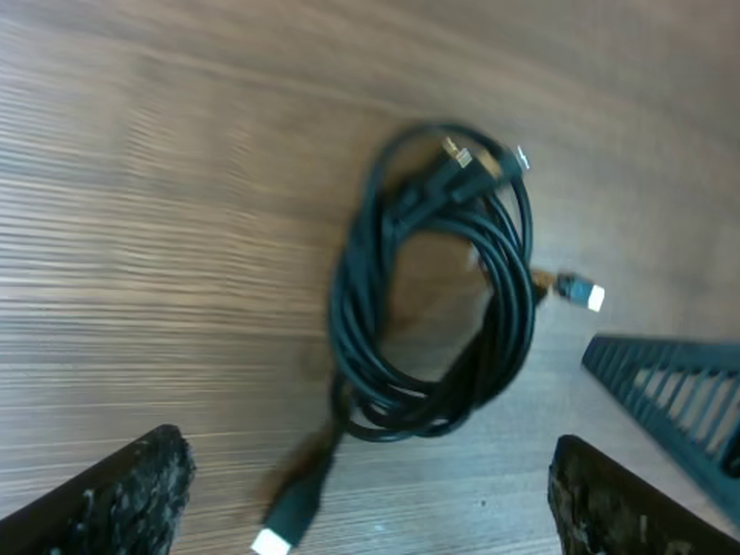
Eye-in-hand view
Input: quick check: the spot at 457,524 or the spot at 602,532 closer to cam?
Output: spot at 602,532
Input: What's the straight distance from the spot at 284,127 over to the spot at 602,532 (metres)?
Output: 0.185
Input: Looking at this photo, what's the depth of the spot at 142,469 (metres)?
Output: 0.079
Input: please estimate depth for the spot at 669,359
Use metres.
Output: 0.181
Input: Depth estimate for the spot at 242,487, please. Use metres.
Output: 0.226
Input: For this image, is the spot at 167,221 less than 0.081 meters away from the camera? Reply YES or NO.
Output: NO
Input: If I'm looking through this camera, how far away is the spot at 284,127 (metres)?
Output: 0.212
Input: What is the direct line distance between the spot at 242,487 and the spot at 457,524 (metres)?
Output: 0.132
